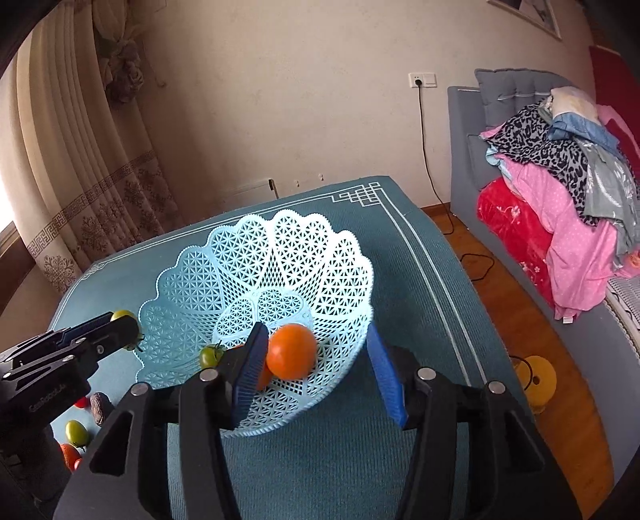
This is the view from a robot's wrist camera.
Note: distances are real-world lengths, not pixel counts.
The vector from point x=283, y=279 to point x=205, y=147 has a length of 125.8 cm.
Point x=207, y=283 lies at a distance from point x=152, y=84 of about 138.7 cm.
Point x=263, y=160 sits 125.3 cm from the camera.
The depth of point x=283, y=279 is 25.6 cm.
